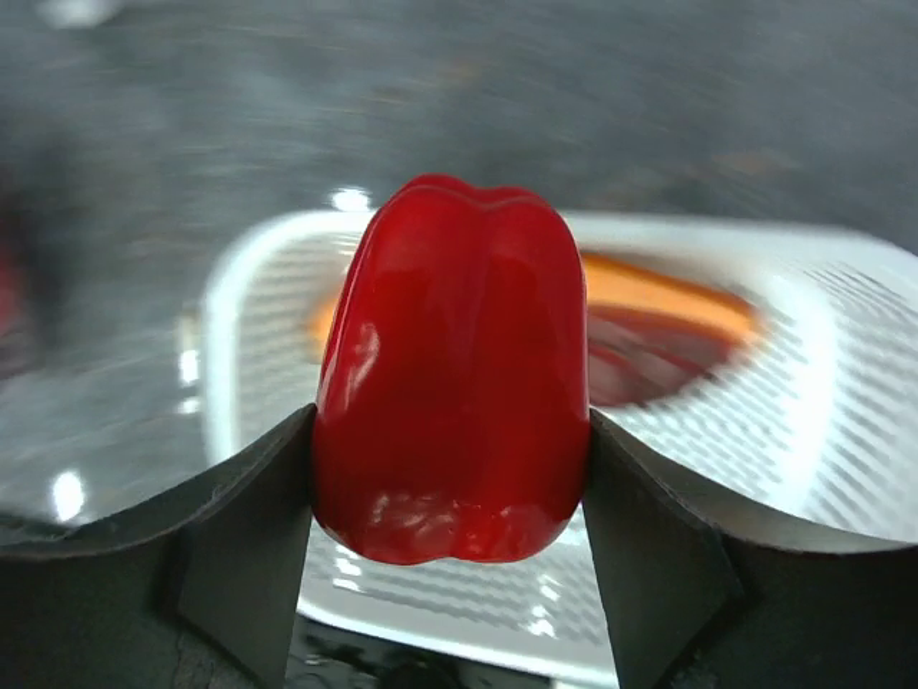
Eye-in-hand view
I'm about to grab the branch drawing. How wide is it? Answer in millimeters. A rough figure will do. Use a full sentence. There isn't a branch drawing in this view.
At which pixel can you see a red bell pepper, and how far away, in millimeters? (452, 366), 119 mm
